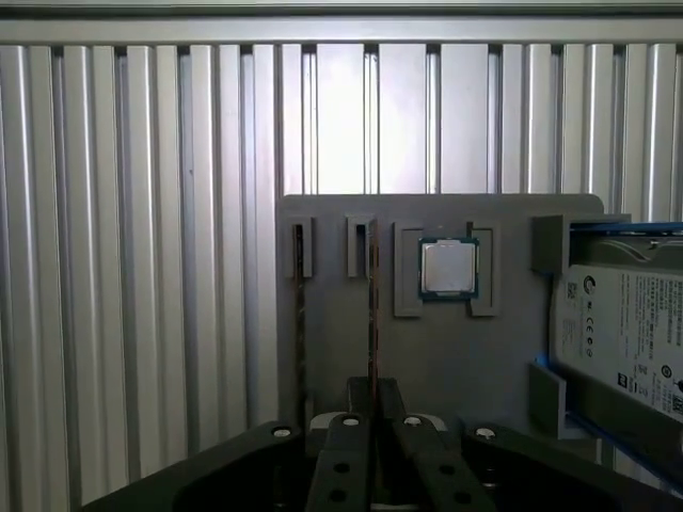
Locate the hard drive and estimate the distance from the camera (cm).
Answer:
(629, 331), 19.0 cm

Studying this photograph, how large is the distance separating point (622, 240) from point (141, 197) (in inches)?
10.62

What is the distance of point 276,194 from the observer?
0.266m

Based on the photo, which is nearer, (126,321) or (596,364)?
(596,364)

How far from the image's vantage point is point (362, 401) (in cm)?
13.8

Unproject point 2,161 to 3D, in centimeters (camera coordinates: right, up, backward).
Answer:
(-21.6, 6.3, -26.6)

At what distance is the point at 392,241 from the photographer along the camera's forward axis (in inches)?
10.14

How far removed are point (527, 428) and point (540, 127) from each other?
19.1 cm

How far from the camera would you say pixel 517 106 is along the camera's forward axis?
0.867 ft

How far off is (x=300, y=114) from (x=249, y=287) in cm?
11.4

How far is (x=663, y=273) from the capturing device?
17.1cm

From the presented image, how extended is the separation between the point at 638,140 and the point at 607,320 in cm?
13.6

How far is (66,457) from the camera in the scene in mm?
274

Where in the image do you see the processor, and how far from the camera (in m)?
[448, 267], 0.251 m

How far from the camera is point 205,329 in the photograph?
27.1 cm

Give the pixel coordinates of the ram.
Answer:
[371,310]

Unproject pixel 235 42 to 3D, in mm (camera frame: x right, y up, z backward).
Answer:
(-67, 138, -264)

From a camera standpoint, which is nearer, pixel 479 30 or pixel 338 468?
pixel 338 468

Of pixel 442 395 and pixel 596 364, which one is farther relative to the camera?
pixel 442 395

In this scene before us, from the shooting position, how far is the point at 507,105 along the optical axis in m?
0.264
